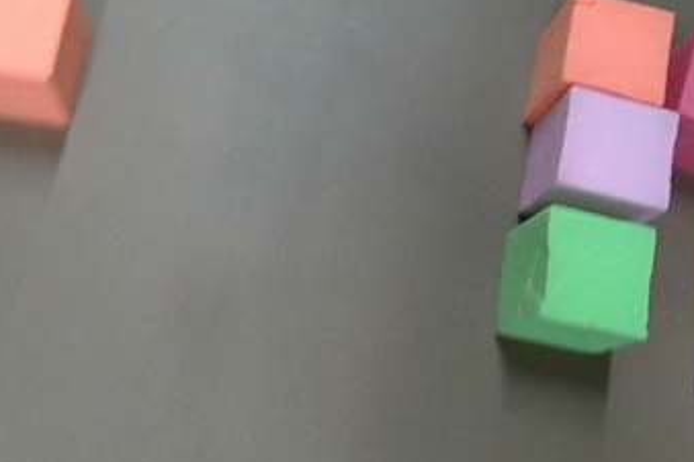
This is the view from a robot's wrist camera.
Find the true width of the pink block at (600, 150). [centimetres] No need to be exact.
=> 8 cm
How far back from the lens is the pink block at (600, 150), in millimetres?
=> 428 mm
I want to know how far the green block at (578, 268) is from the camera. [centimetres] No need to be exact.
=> 41 cm
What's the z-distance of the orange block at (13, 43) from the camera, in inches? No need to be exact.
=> 16 in
